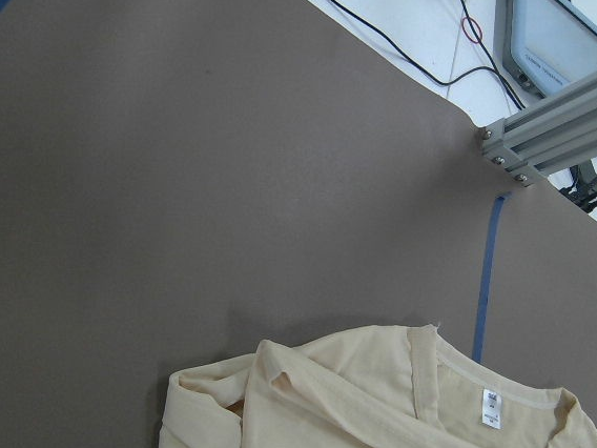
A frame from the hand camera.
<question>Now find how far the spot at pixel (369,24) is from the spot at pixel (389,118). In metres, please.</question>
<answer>0.240 m</answer>
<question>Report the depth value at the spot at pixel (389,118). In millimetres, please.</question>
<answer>411 mm</answer>
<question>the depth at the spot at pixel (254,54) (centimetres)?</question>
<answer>35.6 cm</answer>
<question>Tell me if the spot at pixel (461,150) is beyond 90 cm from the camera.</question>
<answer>no</answer>
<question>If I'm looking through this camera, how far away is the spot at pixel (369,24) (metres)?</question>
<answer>0.597 m</answer>
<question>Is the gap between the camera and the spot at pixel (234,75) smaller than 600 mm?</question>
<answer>yes</answer>
